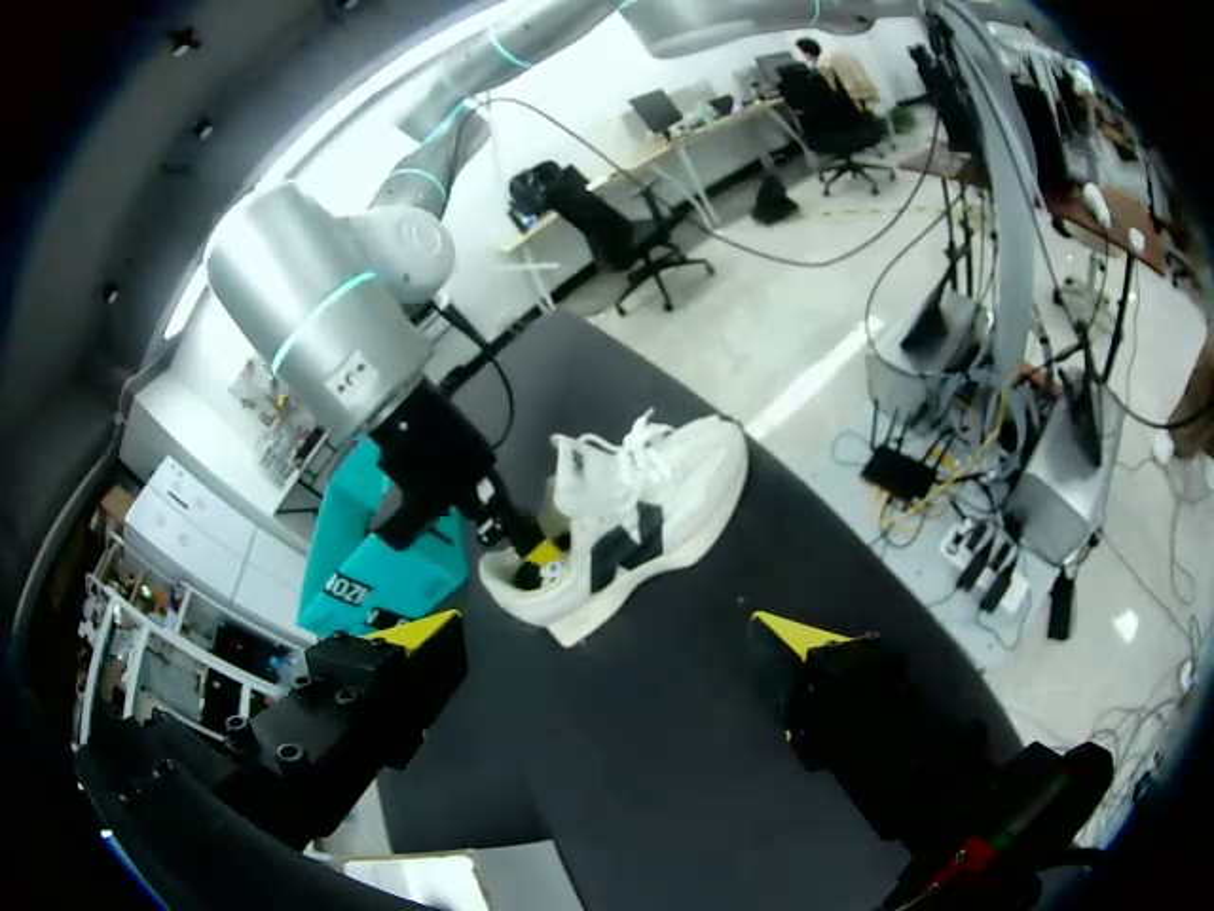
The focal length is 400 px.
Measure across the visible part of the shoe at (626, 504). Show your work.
True size ≈ 24.9 cm
Endpoints: (551, 632), (671, 429)
Size in the image = √((671 − 551)² + (632 − 429)²) = 236 px
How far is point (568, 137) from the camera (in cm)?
239.1
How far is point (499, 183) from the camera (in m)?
2.45
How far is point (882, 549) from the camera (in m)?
0.80
